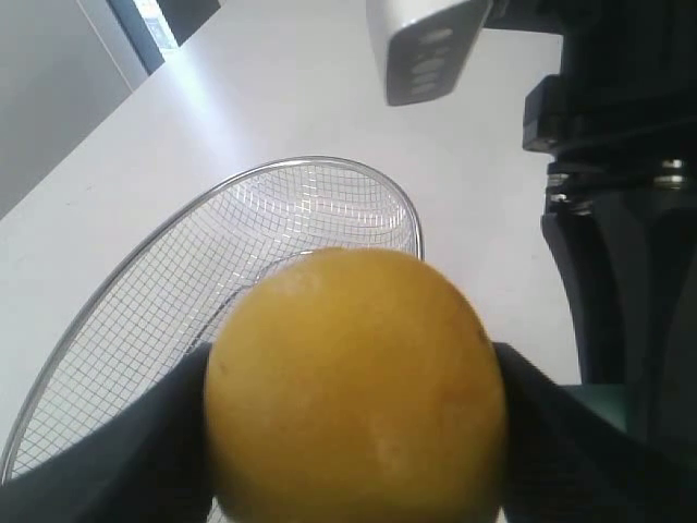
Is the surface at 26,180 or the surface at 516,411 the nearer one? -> the surface at 516,411
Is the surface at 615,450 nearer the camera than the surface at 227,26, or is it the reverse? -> the surface at 615,450
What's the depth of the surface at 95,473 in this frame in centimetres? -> 6.9 centimeters
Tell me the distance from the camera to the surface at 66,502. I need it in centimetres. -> 6.2 centimeters
